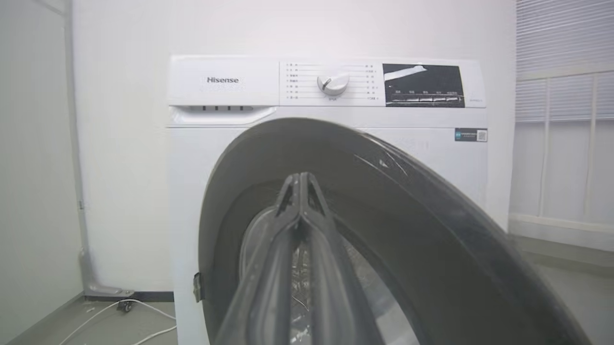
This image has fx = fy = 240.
### Give me the range from the camera to pixel x=556, y=145. Give it in cm.
139.7 cm.

### Compute the depth of pixel x=188, y=252 in camera coordinates. Give it in cm.
43.3 cm.

### please estimate depth for pixel x=96, y=114
Give it in cm.
95.3 cm.

### What is the distance between the camera and pixel x=568, y=130? Give it in cm.
134.7 cm.

### quick q: pixel x=83, y=16 under 42 cm from the cam? Write 1 for yes and 0 for no.
0

